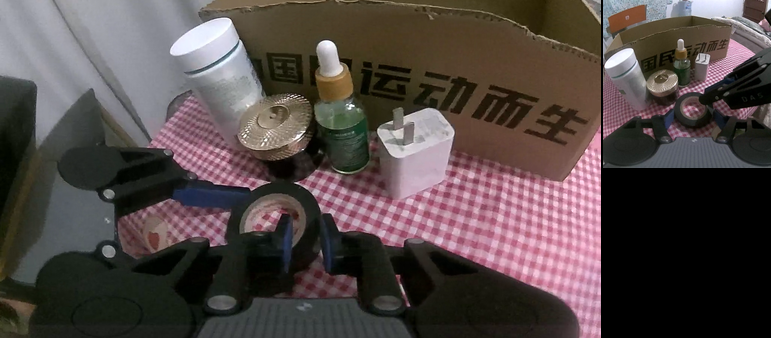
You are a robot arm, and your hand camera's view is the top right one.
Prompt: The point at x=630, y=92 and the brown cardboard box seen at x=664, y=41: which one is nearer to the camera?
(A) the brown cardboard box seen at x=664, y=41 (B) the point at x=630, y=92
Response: (B) the point at x=630, y=92

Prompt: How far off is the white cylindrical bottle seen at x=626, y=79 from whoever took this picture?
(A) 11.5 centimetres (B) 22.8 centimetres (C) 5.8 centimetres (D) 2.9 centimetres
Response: (A) 11.5 centimetres

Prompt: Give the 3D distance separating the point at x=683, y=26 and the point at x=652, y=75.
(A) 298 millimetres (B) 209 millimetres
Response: (A) 298 millimetres

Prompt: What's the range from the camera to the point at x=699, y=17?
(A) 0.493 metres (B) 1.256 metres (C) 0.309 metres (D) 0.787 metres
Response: (C) 0.309 metres

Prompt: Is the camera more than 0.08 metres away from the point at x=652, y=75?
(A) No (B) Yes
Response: (B) Yes

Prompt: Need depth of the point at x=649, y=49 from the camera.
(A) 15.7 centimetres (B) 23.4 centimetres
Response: (A) 15.7 centimetres

